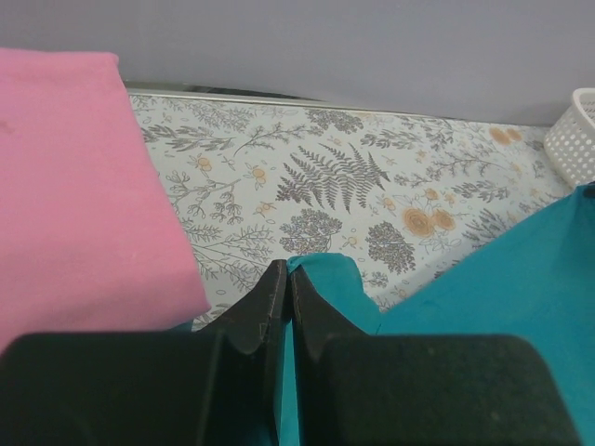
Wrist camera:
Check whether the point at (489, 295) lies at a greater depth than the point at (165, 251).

yes

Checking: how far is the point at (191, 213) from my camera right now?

approx. 33.7 centimeters

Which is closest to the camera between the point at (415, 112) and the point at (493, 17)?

the point at (493, 17)

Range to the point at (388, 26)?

approx. 43.7 centimeters

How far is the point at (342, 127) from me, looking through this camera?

approx. 47.3 centimeters

